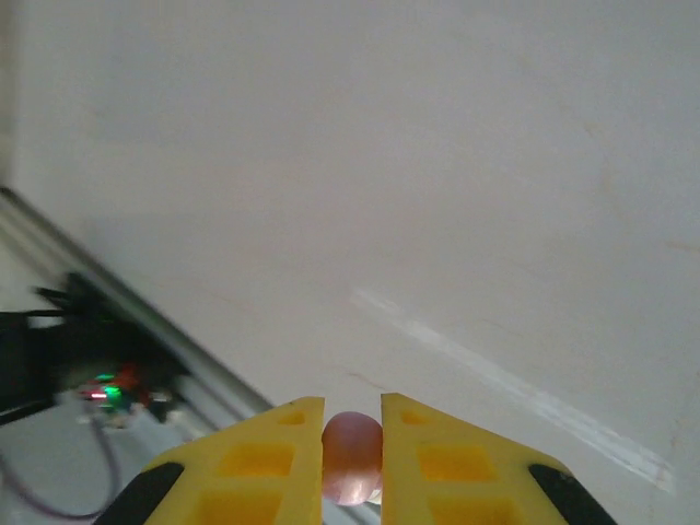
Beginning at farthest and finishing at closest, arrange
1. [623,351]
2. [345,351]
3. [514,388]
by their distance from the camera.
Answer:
1. [345,351]
2. [514,388]
3. [623,351]

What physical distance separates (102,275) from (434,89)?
380 millimetres

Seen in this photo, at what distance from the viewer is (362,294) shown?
0.903 feet

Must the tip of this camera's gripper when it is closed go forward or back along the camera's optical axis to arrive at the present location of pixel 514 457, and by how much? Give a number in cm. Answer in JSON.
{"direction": "back", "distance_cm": 2.9}

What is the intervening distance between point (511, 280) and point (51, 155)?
1.591ft

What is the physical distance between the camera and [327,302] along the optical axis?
291 millimetres

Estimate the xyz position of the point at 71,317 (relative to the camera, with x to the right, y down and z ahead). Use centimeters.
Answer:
(-27.2, 5.6, 42.0)

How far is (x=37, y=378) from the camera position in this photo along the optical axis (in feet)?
1.119

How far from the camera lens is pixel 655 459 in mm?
201

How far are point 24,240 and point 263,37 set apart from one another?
1.395ft

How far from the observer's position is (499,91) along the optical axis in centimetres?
21.6

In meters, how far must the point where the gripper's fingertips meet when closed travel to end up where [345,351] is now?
0.197

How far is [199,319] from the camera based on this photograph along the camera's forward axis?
36.5 cm

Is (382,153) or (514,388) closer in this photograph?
(514,388)

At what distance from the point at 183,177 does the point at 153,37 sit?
117 millimetres

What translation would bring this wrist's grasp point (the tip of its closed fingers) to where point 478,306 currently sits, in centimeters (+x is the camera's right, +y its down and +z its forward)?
(7.1, -0.9, 14.3)

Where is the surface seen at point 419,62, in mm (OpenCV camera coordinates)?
(40, -109, 236)

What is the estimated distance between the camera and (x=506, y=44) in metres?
0.211

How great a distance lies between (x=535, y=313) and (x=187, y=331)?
0.939ft

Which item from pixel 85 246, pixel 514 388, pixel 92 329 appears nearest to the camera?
pixel 514 388

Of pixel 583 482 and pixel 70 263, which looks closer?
pixel 583 482

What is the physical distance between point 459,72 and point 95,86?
35.0 cm

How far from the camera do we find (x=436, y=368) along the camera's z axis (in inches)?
10.04

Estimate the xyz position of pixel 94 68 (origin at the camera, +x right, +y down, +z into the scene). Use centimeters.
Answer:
(-23.6, -18.0, 39.7)

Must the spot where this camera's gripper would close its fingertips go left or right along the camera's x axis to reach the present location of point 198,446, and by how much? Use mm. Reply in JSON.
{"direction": "left", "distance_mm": 25}

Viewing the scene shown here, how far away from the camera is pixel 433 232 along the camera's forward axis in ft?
0.803
